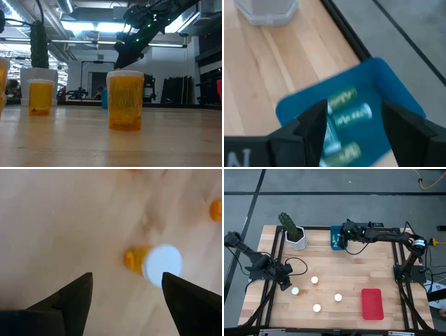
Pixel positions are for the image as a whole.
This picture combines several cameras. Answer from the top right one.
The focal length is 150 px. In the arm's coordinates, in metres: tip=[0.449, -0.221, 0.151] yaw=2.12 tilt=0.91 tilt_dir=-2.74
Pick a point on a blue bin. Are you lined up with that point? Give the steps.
Blue bin: pixel (389, 85)
Going straight down, the gripper lands at: (328, 140)
Error right in the image ≈ 0.101 m
Error up in the image ≈ 0.091 m
Image right, in the arm's axes = (cos(yaw), sin(yaw)) = (cos(2.12), sin(2.12)) = (-0.522, 0.853)
Image up, in the arm's axes = (-sin(yaw), cos(yaw)) = (-0.853, -0.522)
Move = error right * image right + error up * image up = 0.101 * (-0.522, 0.853) + 0.091 * (-0.853, -0.522) = (-0.130, 0.039) m
Target = tip + move = (0.449, -0.221) + (-0.130, 0.039) = (0.319, -0.182) m
Distance to move = sqrt((-0.130)^2 + 0.039^2) = 0.136 m
Lined up (within 0.02 m)? 0.136 >= 0.02, so no
